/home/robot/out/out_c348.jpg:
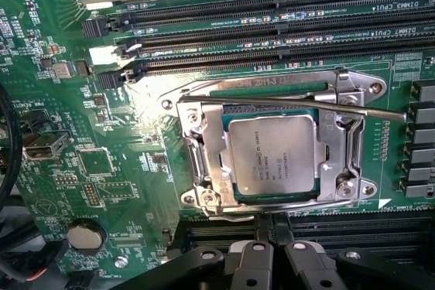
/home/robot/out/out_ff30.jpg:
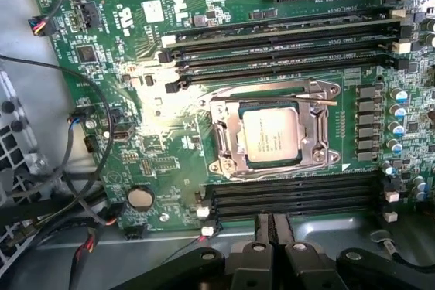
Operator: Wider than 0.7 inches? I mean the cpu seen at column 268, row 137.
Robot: Yes.
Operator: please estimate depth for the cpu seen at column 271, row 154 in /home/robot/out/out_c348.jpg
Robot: Along the camera's viewing axis, the cpu seen at column 271, row 154 in /home/robot/out/out_c348.jpg is 5.7 inches out.
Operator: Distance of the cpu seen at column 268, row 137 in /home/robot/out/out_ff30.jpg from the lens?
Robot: As far as I can tell, the cpu seen at column 268, row 137 in /home/robot/out/out_ff30.jpg is 8.9 inches from the camera.
